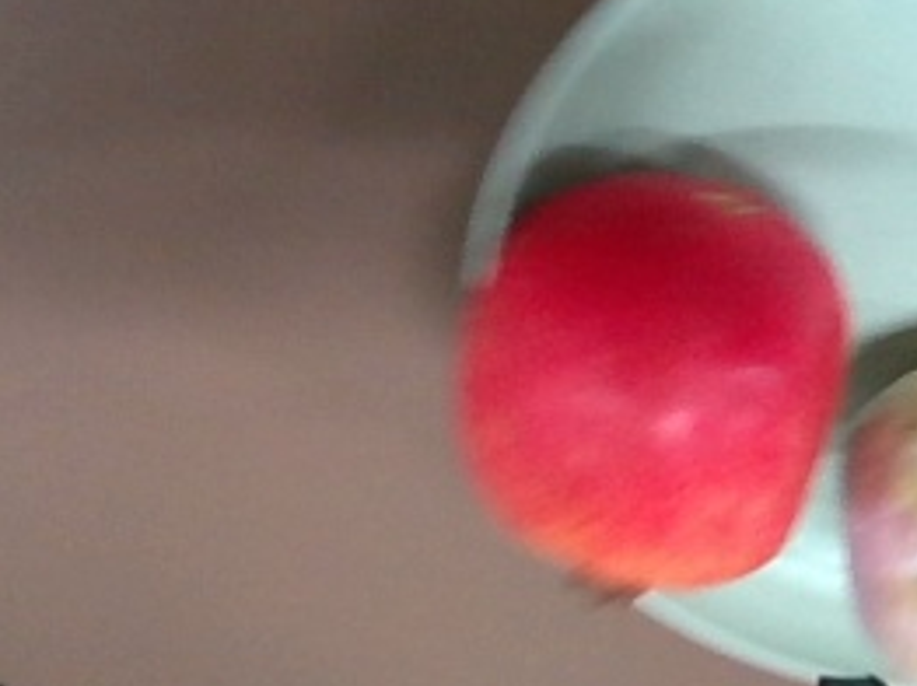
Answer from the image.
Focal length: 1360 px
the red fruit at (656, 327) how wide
7.0 centimetres
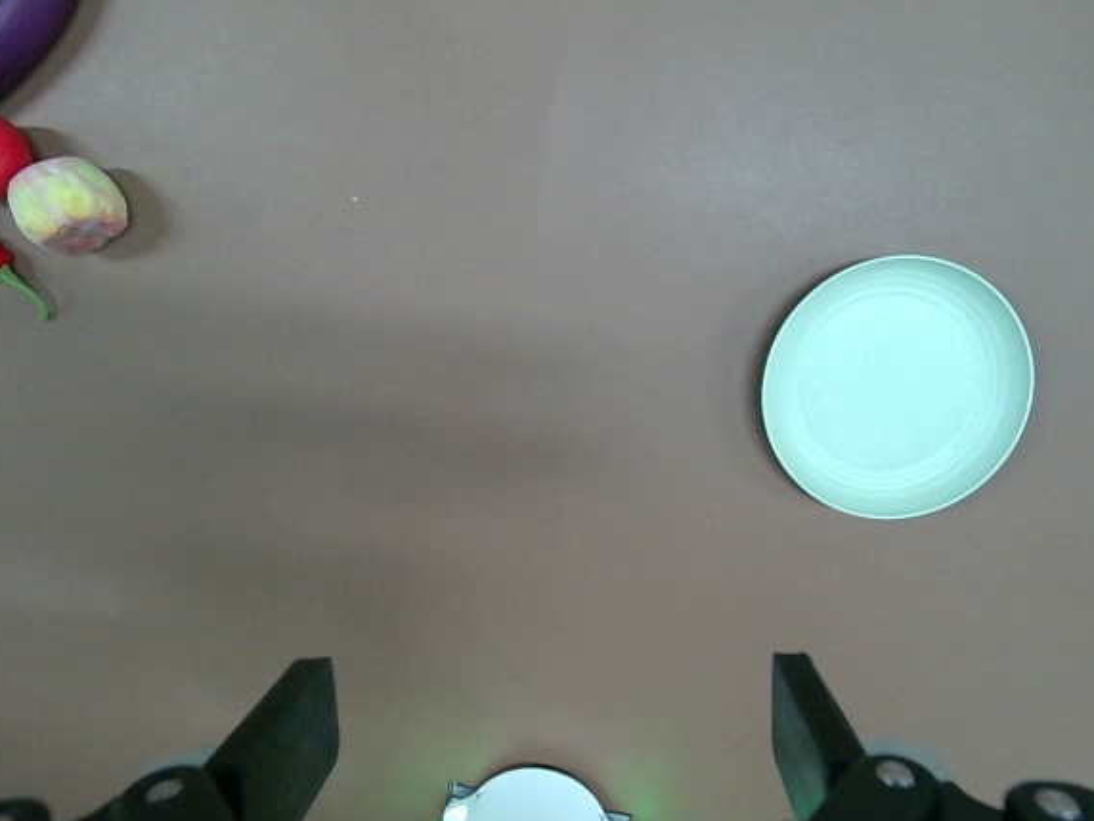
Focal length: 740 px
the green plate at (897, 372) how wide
22.6 centimetres
